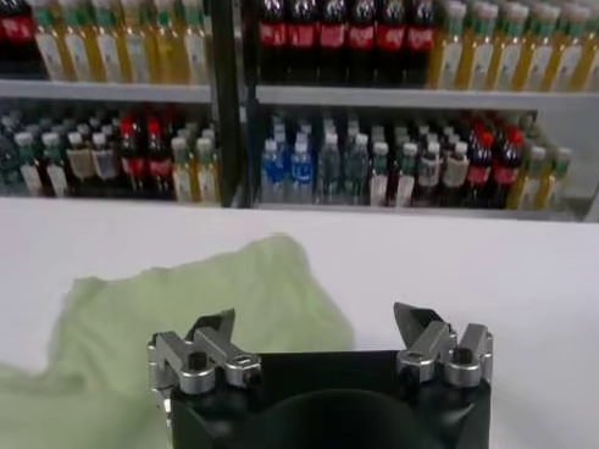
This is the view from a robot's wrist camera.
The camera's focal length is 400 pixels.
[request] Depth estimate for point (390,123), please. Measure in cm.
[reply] The camera is 123.9 cm from point (390,123).
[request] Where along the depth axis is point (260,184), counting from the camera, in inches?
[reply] Point (260,184) sits about 45.0 in away.
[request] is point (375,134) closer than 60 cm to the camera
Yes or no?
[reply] no
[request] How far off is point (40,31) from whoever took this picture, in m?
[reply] It's roughly 0.969 m from the lens.
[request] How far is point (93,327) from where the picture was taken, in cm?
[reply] Looks like 25.7 cm.
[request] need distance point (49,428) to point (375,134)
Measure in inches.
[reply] About 41.6 in, straight-line.
